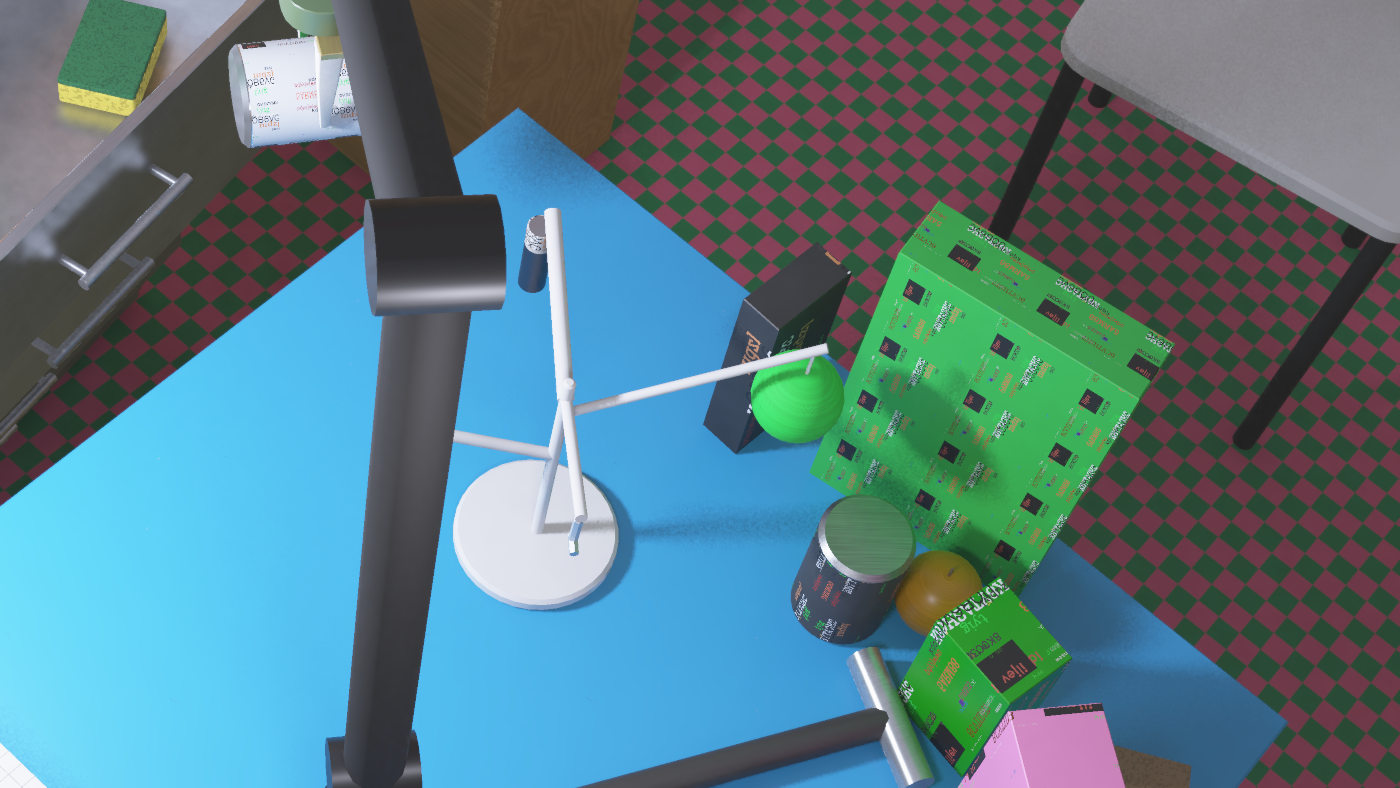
how far is it the box at 980,672 to the ball at 798,399
(in feet) Digits only. -> 0.8
depth check: the spot at pixel 849,364 vs the box at 980,672, which is farther -> spot at pixel 849,364
How far away does the spot at pixel 570,232 sit from the point where this was shot, in feet? Digits only. -> 6.4
Say the depth of the spot at pixel 925,692. (in feet) Digits only. -> 5.6
camera to the ball at 798,399 distance pls
(in feet) Digits only. -> 5.3
